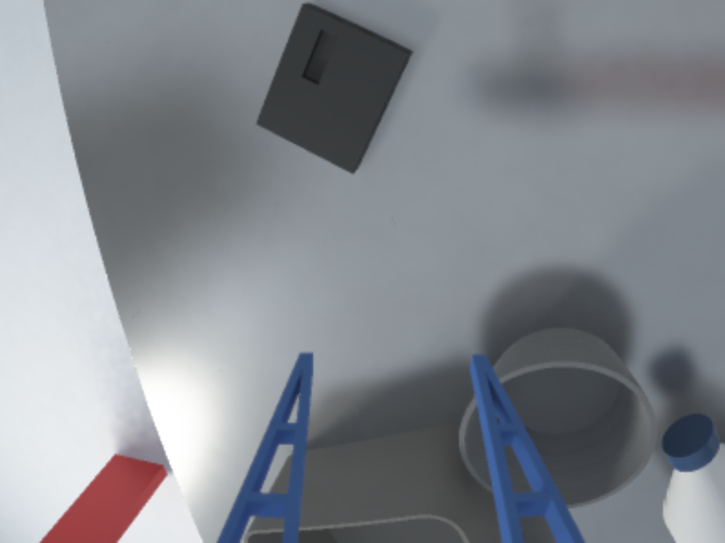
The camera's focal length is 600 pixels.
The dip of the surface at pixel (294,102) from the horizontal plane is 0°.
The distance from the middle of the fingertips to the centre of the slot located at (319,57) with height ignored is 3.3 inches.
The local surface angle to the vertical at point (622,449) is 14°.
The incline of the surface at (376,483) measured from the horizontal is 90°.
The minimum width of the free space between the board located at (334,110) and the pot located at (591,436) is 4.7 inches.
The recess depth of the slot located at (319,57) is 0.2 inches.
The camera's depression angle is 59°.
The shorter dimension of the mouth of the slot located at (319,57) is 0.4 inches.
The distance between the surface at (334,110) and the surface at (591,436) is 9.0 inches.
